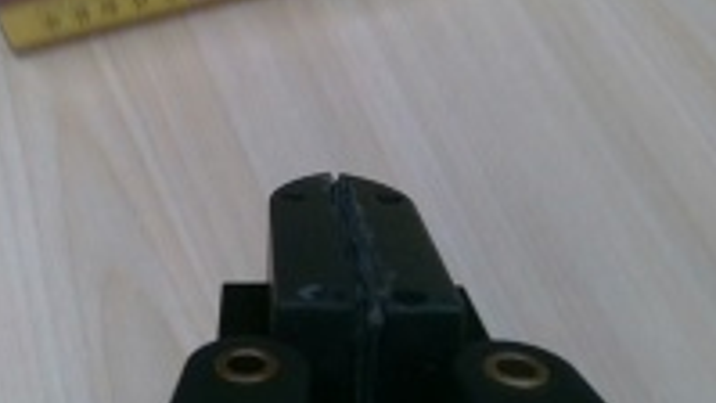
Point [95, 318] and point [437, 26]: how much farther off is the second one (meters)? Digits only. 0.036
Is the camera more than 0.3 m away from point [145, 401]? Nope
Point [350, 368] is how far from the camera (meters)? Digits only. 0.077
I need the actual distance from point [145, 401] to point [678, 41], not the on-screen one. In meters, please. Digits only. 0.154
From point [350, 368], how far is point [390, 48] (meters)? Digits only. 0.131
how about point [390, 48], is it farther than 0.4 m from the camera Nope
